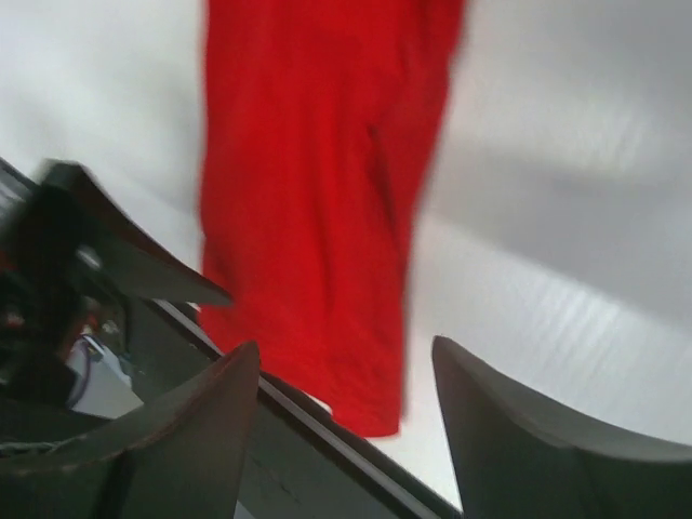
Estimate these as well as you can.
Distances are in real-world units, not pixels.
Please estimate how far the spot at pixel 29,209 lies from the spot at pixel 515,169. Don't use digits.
two hundred thirty-nine millimetres
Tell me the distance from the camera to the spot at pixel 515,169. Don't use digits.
one hundred ninety-one millimetres
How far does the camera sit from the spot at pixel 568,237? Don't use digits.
one hundred eighty-seven millimetres
